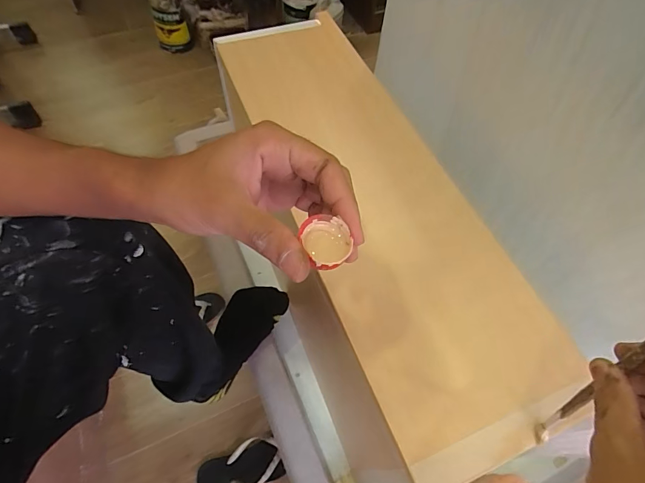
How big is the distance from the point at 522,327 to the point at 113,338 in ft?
1.33

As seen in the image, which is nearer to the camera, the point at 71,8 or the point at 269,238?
the point at 269,238

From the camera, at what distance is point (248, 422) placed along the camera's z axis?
0.95 meters

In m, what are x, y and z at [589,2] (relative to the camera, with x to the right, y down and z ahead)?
(0.209, -0.187, 0.298)

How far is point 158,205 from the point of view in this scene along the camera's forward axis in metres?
0.23

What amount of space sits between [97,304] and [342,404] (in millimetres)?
460

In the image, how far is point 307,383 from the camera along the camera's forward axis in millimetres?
704

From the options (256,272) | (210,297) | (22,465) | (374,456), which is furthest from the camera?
(210,297)

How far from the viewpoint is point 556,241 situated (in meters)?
0.38

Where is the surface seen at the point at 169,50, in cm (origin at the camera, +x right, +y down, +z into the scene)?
(-65.2, -81.5, 164.3)

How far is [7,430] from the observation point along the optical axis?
1.144 feet

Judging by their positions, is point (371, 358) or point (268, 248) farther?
point (371, 358)

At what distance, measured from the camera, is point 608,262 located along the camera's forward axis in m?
0.34

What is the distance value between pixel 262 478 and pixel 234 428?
0.13m

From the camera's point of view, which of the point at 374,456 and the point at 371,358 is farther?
the point at 374,456

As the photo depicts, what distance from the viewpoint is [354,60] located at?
53.6 centimetres

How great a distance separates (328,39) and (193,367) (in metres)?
0.50

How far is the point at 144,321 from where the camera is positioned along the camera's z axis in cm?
42.5

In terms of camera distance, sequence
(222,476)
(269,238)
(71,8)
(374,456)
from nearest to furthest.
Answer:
(269,238)
(374,456)
(222,476)
(71,8)

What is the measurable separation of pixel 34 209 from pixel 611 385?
15.79 inches

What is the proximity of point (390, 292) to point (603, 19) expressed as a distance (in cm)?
27.2

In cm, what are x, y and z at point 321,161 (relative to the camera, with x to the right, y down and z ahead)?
(0.0, -4.5, 21.4)

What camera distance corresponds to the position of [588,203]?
0.34 metres
